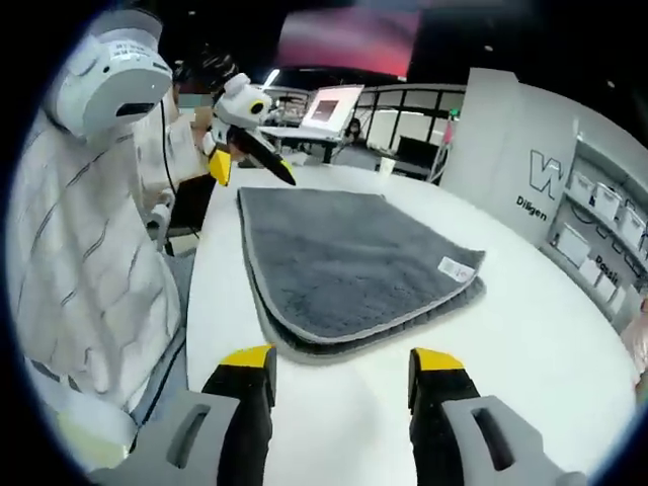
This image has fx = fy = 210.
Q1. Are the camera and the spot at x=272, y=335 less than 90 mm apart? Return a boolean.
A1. False

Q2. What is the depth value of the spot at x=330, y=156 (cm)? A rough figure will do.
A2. Maybe 94 cm.

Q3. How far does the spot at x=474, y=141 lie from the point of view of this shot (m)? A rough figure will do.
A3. It's about 2.11 m away.

